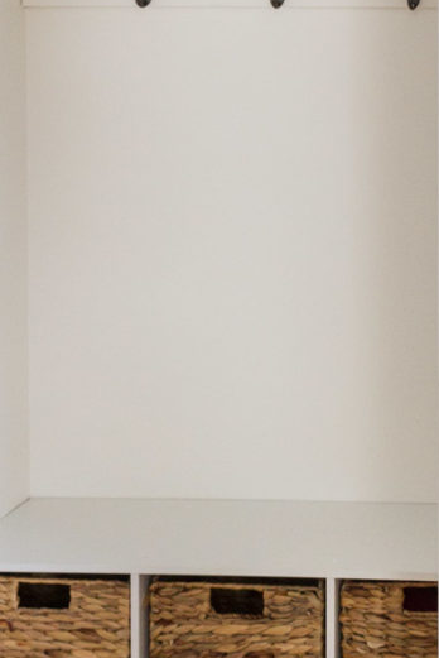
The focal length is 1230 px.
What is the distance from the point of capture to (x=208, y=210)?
251 centimetres

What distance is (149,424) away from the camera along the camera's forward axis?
8.41ft

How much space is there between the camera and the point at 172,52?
2.48m

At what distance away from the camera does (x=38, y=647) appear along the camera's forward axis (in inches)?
83.0

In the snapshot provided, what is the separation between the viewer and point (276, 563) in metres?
2.08

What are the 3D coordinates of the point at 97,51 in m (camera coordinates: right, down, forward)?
(-0.25, -0.57, 2.49)

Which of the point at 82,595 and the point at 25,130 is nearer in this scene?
the point at 82,595

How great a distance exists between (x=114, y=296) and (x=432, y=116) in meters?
0.74

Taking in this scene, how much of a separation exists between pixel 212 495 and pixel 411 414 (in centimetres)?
44

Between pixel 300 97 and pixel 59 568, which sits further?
pixel 300 97

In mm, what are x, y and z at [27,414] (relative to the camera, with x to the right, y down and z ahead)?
(-399, 177, 2579)

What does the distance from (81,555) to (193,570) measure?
21 cm

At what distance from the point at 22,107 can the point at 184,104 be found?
0.33 metres

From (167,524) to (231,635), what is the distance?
31 centimetres

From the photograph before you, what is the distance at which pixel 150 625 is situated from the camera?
6.91 feet

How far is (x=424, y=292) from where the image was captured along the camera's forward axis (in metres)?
2.48

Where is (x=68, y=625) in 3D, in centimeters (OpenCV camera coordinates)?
(-25, 49, 210)

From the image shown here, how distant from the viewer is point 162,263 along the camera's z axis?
2.53 metres

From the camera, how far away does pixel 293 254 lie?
2502mm

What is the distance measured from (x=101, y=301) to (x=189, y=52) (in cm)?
54
